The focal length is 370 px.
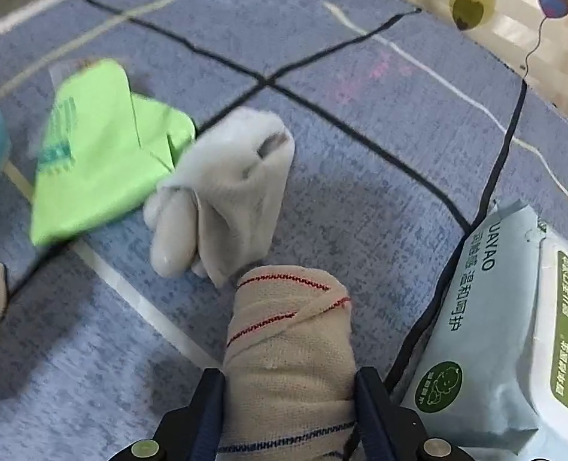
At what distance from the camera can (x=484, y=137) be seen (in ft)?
0.895

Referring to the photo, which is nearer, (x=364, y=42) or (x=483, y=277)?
(x=483, y=277)

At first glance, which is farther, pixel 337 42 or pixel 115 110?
pixel 337 42

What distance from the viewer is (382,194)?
207 mm

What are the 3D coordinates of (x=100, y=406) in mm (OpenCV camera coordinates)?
(-77, 70, 126)

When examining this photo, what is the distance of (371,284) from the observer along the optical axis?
0.177m

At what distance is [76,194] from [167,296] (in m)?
0.070

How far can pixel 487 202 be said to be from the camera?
0.751 ft

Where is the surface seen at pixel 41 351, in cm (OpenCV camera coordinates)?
(-10.8, 4.9, 13.1)

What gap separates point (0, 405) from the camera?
11.3 cm

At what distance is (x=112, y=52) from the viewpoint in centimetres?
24.0

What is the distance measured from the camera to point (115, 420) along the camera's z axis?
0.124 metres

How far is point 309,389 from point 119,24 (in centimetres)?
31.7

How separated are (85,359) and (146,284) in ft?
0.144

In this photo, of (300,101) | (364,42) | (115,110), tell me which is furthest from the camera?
(364,42)

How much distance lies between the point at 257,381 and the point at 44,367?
100mm

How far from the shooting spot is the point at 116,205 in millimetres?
156

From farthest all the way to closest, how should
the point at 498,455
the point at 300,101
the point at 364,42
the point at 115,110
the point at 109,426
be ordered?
the point at 364,42 → the point at 300,101 → the point at 115,110 → the point at 109,426 → the point at 498,455

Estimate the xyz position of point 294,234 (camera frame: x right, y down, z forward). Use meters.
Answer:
(0.005, 0.002, 0.185)

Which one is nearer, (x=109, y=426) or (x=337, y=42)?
(x=109, y=426)

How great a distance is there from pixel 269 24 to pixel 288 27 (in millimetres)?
17

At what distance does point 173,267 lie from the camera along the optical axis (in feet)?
0.435

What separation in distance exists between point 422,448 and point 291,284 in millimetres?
69
